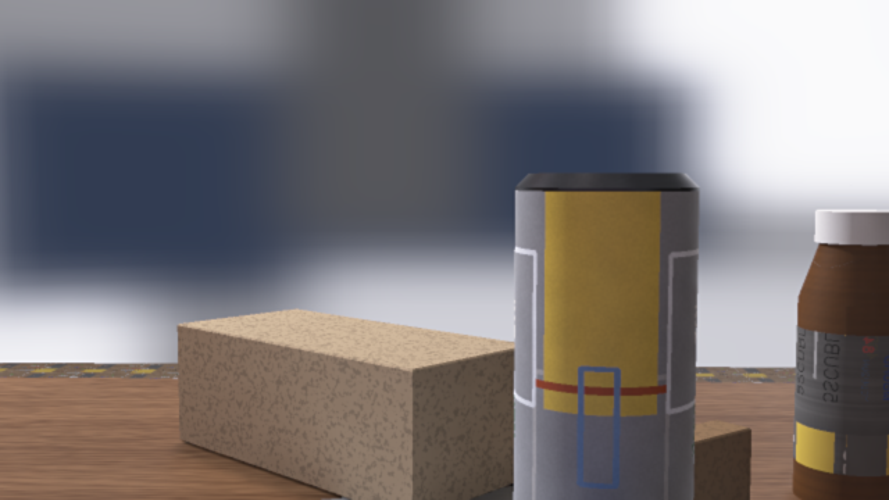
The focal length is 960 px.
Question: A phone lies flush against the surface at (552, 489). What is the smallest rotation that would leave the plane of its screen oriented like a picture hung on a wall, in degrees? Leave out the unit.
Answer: 0

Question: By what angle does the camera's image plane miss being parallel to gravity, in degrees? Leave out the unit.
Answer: 4

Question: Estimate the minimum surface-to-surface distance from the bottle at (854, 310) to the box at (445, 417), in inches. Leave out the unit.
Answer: 4.3

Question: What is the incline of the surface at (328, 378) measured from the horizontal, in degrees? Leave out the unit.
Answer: 90

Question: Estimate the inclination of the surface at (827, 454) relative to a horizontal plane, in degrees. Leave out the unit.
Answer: 90

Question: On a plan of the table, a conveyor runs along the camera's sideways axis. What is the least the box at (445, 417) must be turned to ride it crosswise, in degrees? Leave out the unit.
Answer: 47

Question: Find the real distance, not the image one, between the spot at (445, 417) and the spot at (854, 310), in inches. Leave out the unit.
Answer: 6.6

